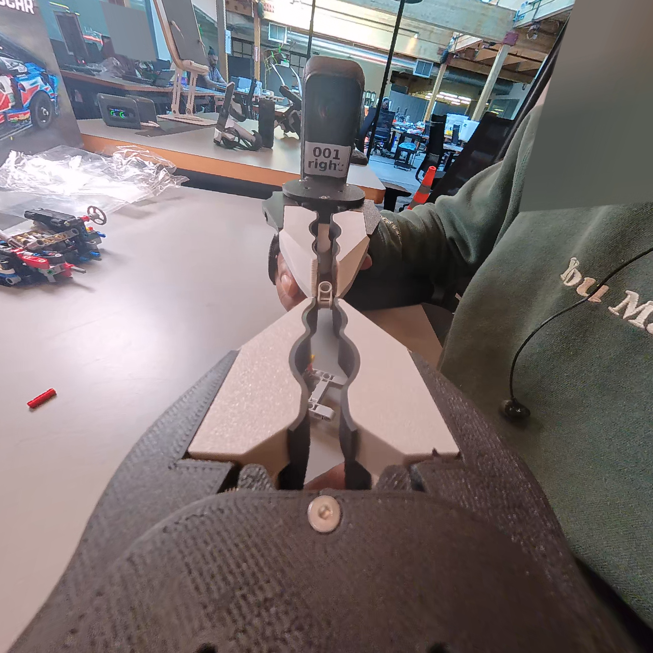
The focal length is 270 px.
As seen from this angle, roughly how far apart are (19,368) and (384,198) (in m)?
1.225

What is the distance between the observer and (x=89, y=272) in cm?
32.2

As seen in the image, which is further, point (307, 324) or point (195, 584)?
point (307, 324)

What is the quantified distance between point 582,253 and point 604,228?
0.018 meters

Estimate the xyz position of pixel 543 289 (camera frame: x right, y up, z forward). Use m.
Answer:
(0.168, 0.029, 0.212)

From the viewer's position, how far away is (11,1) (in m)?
0.393

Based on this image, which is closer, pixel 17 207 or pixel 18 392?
pixel 18 392

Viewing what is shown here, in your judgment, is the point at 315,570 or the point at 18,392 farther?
the point at 18,392

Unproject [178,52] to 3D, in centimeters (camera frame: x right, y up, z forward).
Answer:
(-45.3, 84.0, 84.0)

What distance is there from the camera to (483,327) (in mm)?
245

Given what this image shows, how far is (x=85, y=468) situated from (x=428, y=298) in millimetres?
405

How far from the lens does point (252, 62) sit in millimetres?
4962

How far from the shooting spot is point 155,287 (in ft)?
1.052

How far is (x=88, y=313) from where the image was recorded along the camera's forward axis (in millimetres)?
271

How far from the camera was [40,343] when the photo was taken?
234 millimetres

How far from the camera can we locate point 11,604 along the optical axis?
124mm

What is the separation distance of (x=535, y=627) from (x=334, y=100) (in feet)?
0.878

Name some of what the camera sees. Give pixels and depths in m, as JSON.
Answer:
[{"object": "grey tabletop", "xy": [148, 318], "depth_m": 0.280}, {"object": "small light-grey holed lego beam", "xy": [324, 292], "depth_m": 0.151}, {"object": "half-built lego car", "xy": [46, 247], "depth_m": 0.304}]
